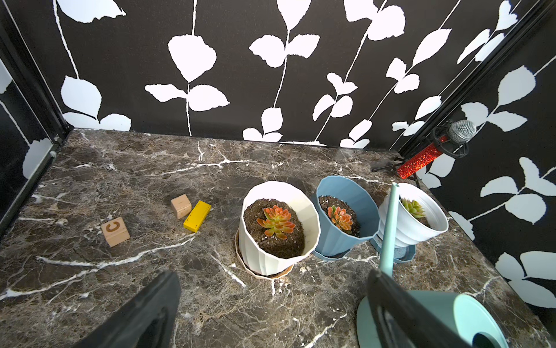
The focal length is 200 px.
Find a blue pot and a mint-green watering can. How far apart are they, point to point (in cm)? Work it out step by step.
Blue pot: pixel (336, 242), depth ≈ 36.3 cm
Mint-green watering can: pixel (458, 311), depth ≈ 22.1 cm
Gap across the image ≈ 9.5 cm
Depth gap = 36.3 - 22.1 = 14.2 cm
Straight-line distance = sqrt(gap across the image^2 + depth gap^2) = sqrt(9.5^2 + 14.2^2) = 17.1 cm
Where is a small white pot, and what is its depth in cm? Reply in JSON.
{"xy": [265, 264], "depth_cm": 29.9}
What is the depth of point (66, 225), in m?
0.335
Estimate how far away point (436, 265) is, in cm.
51.5
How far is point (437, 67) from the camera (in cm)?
62.3
